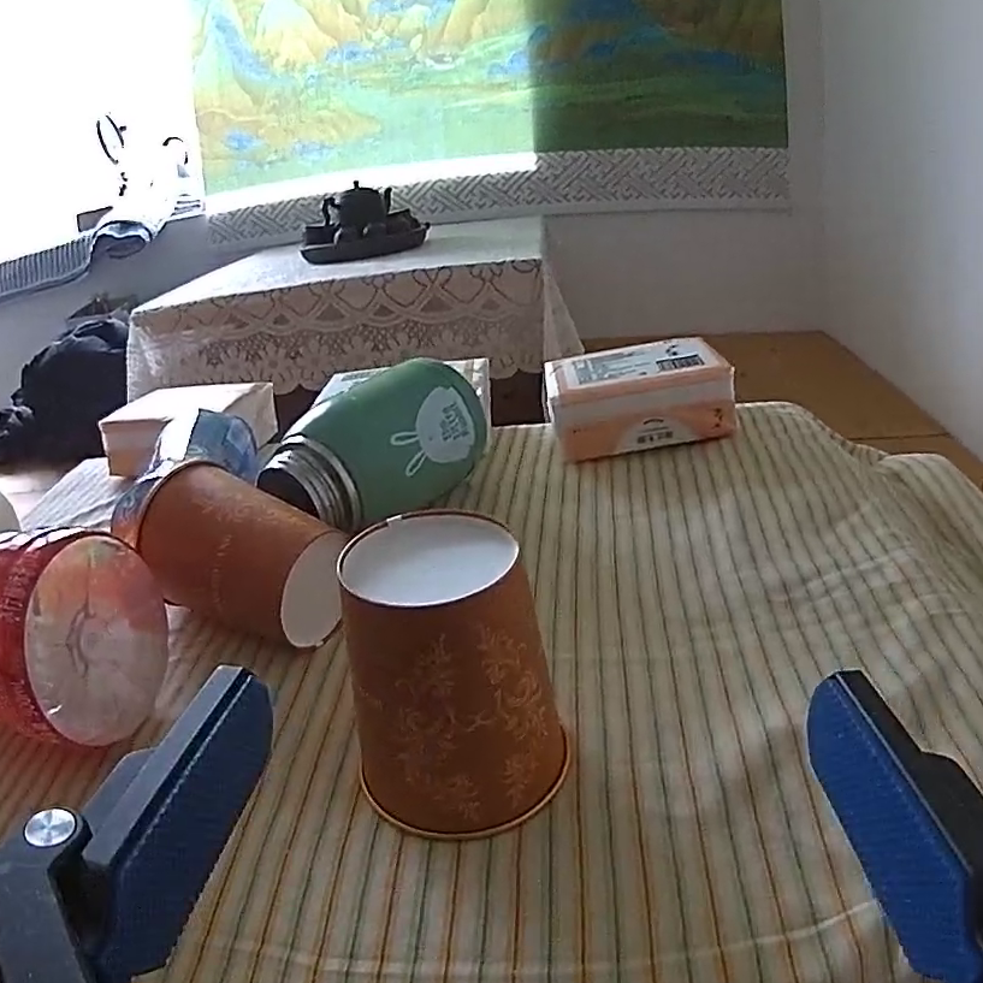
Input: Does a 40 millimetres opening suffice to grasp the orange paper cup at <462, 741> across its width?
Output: no
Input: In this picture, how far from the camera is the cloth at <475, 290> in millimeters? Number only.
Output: 1105
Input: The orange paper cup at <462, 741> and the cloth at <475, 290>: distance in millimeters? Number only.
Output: 972
